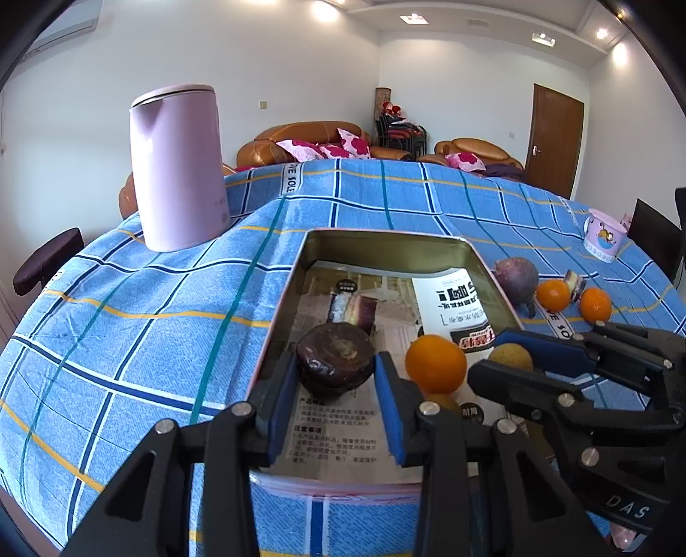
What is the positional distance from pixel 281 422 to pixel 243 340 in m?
0.111

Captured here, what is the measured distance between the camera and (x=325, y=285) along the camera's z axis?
0.761 ft

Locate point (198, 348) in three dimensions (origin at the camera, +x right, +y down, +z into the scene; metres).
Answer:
(-0.099, 0.040, 0.168)

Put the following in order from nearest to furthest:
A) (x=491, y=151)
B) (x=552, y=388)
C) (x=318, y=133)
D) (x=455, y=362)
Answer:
(x=552, y=388), (x=455, y=362), (x=318, y=133), (x=491, y=151)

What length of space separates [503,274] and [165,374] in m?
0.287

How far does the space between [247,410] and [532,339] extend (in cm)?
13.0

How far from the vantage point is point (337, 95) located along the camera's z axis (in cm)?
281.9

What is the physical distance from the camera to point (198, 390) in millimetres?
144

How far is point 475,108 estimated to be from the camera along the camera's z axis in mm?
2835

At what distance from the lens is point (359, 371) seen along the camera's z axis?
0.111 meters

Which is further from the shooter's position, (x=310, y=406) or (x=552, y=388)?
(x=310, y=406)

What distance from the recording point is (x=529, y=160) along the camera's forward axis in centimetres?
280.0

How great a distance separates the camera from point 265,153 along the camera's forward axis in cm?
205.5

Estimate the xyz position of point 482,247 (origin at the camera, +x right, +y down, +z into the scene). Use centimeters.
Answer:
(19.1, -6.0, 29.9)

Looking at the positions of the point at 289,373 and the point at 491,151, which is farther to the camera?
the point at 491,151

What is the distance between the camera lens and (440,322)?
0.197m

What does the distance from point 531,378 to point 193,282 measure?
27.1 cm

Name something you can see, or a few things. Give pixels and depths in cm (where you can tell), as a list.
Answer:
- dark stool [45,262]
- open metal tin [386,242]: 23.1 cm
- blue checked tablecloth [129,300]: 20.8 cm
- small pink cup [603,236]
- tall pink kettle [178,165]: 24.6 cm
